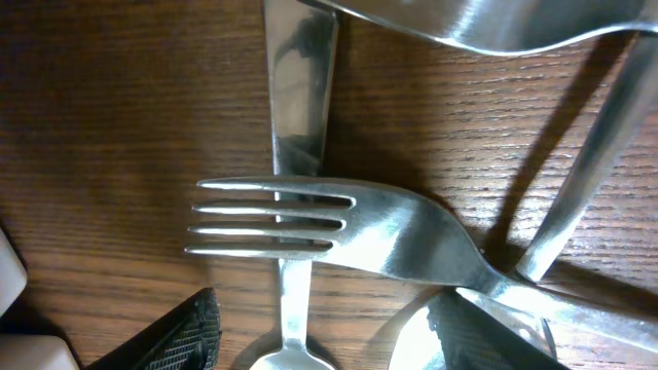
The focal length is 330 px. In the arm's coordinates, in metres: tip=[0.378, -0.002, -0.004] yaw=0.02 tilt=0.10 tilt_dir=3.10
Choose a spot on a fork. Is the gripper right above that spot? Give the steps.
Fork: at (396, 236)
Going straight down, the gripper lands at: (327, 289)
Gap right in the image: about 0.018 m
Gap up in the image: about 0.026 m
Image right, in the arm's axes = (cos(yaw), sin(yaw)) = (cos(0.02), sin(0.02)) = (1.000, 0.020)
Image up, in the arm's axes = (-sin(yaw), cos(yaw)) = (-0.020, 1.000)
Move = gap right * image right + gap up * image up = 0.018 * (1.000, 0.020) + 0.026 * (-0.020, 1.000) = (0.017, 0.026) m
New position = tip + move = (0.378, -0.002) + (0.017, 0.026) = (0.395, 0.024) m
Distance to move = sqrt(0.017^2 + 0.026^2) = 0.031 m
Lined up (within 0.02 m)? 0.031 >= 0.02, so no
